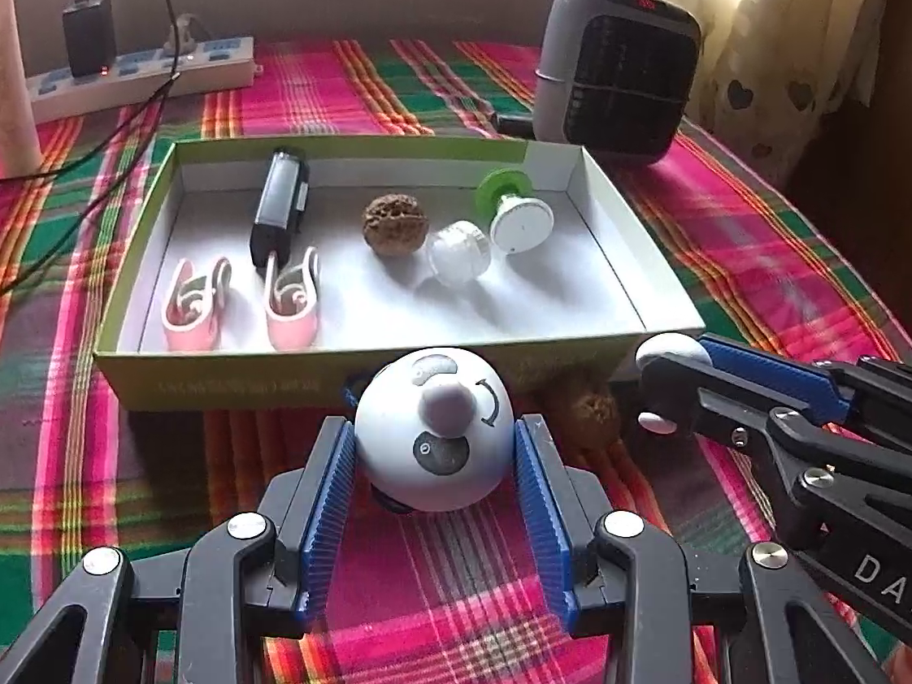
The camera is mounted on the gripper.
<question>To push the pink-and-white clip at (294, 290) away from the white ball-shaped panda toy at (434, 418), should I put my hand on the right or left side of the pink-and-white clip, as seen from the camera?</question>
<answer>right</answer>
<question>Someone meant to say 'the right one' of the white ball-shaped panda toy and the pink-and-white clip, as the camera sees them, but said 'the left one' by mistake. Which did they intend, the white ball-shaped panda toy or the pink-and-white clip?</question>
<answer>the white ball-shaped panda toy</answer>
